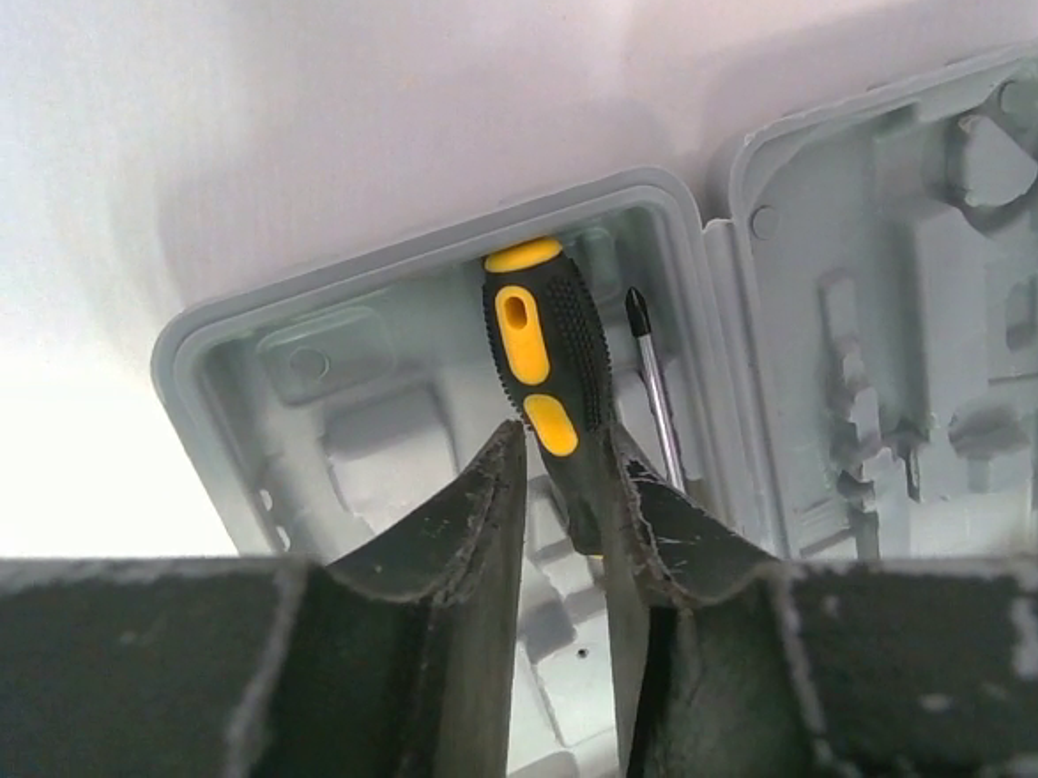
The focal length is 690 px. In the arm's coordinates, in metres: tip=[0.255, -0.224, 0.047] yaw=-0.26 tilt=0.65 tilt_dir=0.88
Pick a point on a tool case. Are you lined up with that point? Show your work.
Tool case: at (881, 301)
Where the gripper would land if it went straight down: (548, 424)
Gap right in the picture ≈ 0.100 m
Gap up in the picture ≈ 0.019 m
Picture right, in the arm's axes = (cos(yaw), sin(yaw)) = (cos(-0.26), sin(-0.26)) = (0.966, -0.257)
Picture up, in the arm's axes = (-sin(yaw), cos(yaw)) = (0.257, 0.966)
Move = gap right × picture right + gap up × picture up = 0.100 × (0.966, -0.257) + 0.019 × (0.257, 0.966) = (0.101, -0.007) m
Goal = tip + move = (0.255, -0.224) + (0.101, -0.007) = (0.356, -0.231) m
Length of the move = √(0.101² + (-0.007)²) = 0.101 m
Lined up (within 0.02 m)? 0.101 ≥ 0.02, so no
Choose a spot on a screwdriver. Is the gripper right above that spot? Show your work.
Screwdriver: at (540, 310)
Where the gripper would land if it went straight down: (548, 424)
Gap right in the picture ≈ -0.001 m
Gap up in the picture ≈ 0.027 m
Picture right, in the arm's axes = (cos(yaw), sin(yaw)) = (cos(-0.26), sin(-0.26)) = (0.966, -0.257)
Picture up, in the arm's axes = (-sin(yaw), cos(yaw)) = (0.257, 0.966)
Move = gap right × picture right + gap up × picture up = -0.001 × (0.966, -0.257) + 0.027 × (0.257, 0.966) = (0.006, 0.026) m
Goal = tip + move = (0.255, -0.224) + (0.006, 0.026) = (0.261, -0.198) m
Length of the move = √(0.006² + 0.026²) = 0.027 m
Lined up (within 0.02 m)? 0.027 ≥ 0.02, so no
